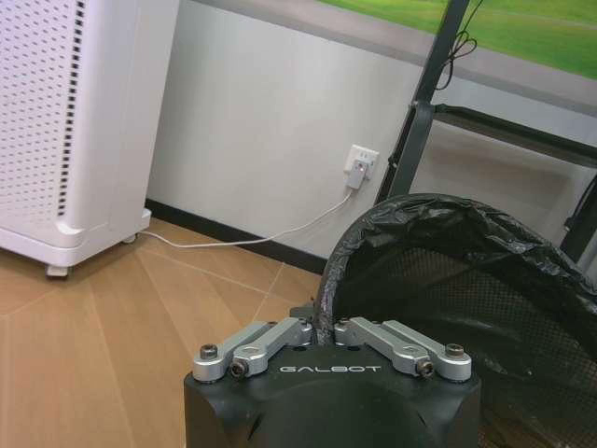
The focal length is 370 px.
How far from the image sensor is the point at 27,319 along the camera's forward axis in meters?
0.671

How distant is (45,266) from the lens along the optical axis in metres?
0.834

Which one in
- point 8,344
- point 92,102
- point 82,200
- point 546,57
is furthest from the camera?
point 546,57

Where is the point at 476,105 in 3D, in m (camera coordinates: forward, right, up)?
(1.021, 0.492, 0.349)

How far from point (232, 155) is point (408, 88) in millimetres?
565

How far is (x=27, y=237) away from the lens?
74.0 centimetres

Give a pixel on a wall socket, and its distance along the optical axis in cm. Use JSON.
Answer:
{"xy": [362, 163], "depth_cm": 108.6}

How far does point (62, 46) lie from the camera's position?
24.51 inches

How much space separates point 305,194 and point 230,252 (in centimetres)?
30.7

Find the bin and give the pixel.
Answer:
(466, 270)

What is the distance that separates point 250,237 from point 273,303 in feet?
1.052

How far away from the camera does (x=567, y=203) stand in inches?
41.48

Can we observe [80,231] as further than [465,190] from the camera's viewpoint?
No

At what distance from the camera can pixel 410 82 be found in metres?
1.033

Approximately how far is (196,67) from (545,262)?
112.4 cm

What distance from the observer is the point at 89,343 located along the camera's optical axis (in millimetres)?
660

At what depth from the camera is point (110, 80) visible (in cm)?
68.8

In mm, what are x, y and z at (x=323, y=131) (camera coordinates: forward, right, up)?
(1107, 68, 297)

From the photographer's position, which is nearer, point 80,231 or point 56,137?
point 56,137
